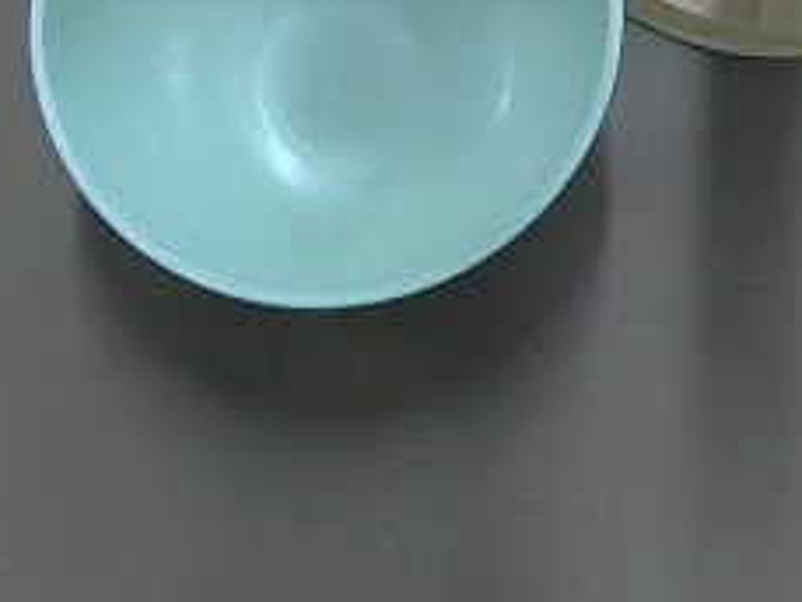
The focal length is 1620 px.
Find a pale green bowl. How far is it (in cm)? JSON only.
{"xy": [327, 29], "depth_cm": 41.8}
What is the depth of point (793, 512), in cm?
40.3
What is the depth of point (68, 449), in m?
0.410
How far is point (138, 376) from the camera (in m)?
0.413
